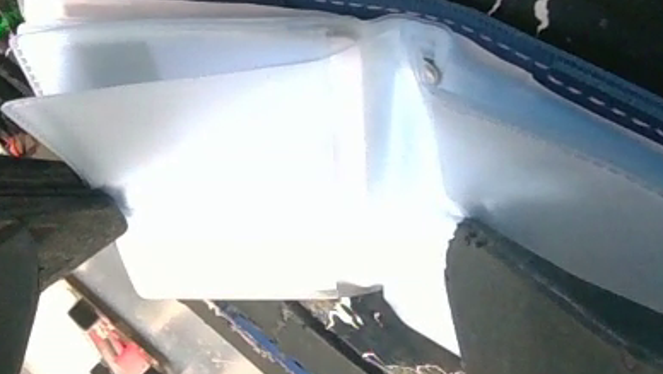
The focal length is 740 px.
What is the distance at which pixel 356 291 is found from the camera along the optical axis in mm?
179

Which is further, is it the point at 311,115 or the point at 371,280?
the point at 371,280

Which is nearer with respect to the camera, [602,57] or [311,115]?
[602,57]

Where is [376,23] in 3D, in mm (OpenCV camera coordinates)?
(7, -26, 116)

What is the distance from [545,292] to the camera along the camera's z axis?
0.11m

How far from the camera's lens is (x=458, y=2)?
0.367 feet

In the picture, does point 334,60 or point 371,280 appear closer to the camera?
point 334,60

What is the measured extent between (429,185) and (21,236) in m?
0.07

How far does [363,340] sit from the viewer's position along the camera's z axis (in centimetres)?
26.4

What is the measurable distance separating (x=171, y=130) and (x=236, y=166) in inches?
0.59

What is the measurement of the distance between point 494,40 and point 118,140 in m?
0.07

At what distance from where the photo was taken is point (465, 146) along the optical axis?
0.389 ft

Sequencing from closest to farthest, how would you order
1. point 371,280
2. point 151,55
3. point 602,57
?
point 602,57 < point 151,55 < point 371,280

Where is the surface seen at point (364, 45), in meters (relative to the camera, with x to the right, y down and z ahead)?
(0.005, -0.022, 0.116)

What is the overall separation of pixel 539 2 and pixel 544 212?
0.113ft

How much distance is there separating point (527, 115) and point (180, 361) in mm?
562

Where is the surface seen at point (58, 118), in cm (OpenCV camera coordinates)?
(-5.3, -1.3, 13.7)

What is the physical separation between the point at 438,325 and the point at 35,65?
0.11 metres

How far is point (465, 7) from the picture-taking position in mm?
112

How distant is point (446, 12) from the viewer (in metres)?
0.11

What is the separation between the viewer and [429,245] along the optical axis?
14.9 centimetres

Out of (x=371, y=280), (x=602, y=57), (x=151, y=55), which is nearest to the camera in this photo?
(x=602, y=57)

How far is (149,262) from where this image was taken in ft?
0.57
